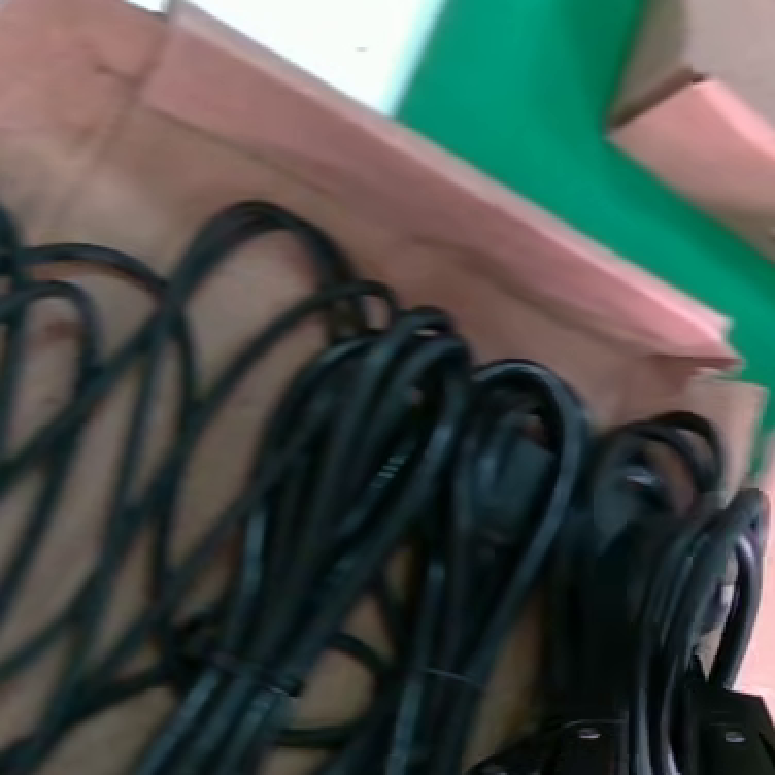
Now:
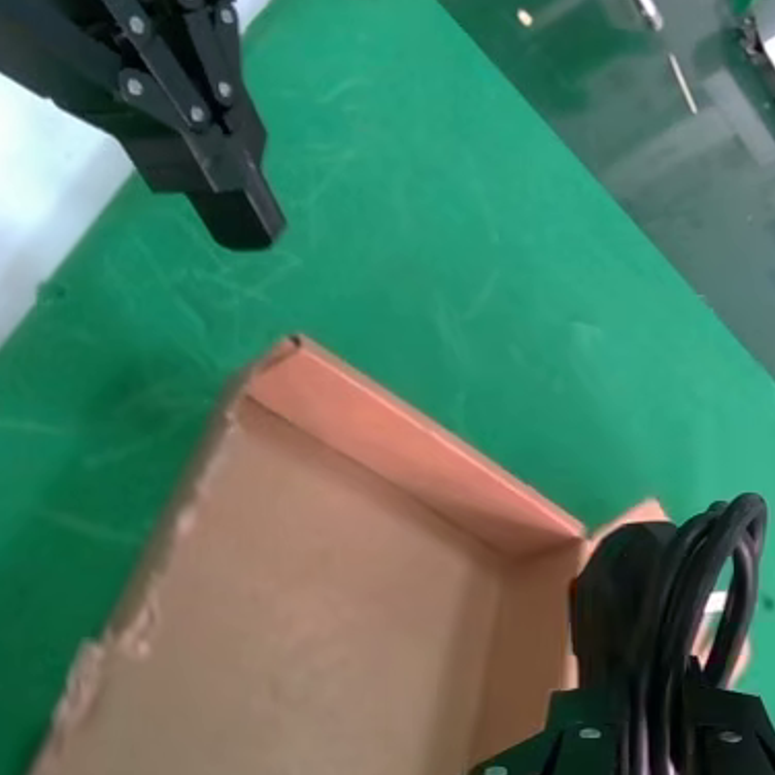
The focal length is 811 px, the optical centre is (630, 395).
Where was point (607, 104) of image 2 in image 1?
out of view
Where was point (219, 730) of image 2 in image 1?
[747, 11]
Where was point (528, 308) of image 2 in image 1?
out of view
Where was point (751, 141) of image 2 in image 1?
out of view
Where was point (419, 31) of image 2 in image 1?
out of view
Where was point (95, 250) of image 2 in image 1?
out of view
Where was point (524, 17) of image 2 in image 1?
out of view
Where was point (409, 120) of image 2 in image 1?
out of view
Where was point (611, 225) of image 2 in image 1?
out of view
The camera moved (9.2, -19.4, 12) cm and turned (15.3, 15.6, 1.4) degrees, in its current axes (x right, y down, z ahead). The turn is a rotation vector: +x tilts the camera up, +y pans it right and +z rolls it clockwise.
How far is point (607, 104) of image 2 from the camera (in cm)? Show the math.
In image 1: out of view, so can't triangulate
Depth ≈ 271.2 cm
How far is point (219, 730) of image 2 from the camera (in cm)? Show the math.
In image 1: (747, 11)
Lens distortion: small
Corrected for the turn = (747, 11) rotated by (-15.3, -15.6, -1.4) degrees = (517, 253)
Shift in y = 253 − 730 = -477 px
Pixels from centre = 253 − 395 = -142 px
Depth = (focal length × move down − pixels from centre × move ahead) / shift = (811 × (-19.4) − (-142) × 12) / (-477) = (-15733.4 − (-1704)) / (-477) = -14029.4 / (-477) = 29.4 cm
